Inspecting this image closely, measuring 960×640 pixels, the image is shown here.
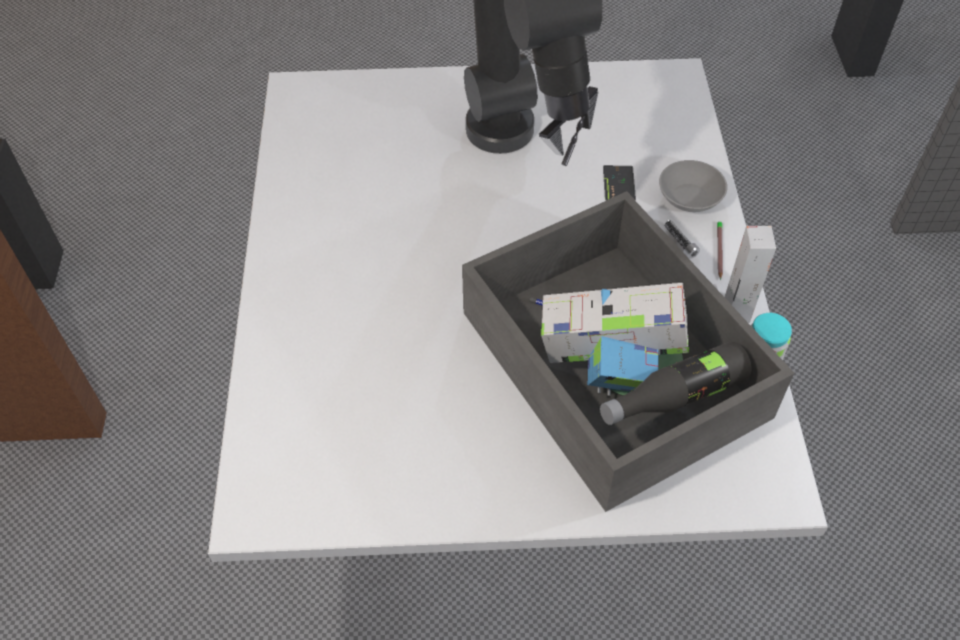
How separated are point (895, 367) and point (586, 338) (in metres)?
1.422

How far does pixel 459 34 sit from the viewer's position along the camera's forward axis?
10.954 ft

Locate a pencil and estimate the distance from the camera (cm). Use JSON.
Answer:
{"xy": [720, 249], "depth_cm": 166.0}

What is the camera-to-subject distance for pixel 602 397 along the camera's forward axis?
1.495 meters

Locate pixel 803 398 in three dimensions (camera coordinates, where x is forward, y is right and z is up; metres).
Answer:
(2.478, 0.799, -0.194)

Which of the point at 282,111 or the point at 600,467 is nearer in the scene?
the point at 600,467

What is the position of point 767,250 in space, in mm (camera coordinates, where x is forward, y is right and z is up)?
(1440, 413, 100)

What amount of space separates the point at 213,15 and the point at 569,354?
8.057 feet

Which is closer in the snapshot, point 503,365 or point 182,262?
point 503,365

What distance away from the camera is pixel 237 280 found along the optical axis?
106.86 inches

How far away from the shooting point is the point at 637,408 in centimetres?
135.4

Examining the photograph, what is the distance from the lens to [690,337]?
1.560 meters

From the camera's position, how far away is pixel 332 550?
136.4cm

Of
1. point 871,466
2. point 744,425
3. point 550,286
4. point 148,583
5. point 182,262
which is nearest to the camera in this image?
point 744,425

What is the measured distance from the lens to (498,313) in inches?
56.85

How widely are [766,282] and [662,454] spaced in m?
1.484

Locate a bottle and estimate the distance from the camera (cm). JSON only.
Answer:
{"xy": [683, 383], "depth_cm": 136.9}

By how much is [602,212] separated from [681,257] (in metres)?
0.149

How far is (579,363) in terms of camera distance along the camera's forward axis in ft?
5.027
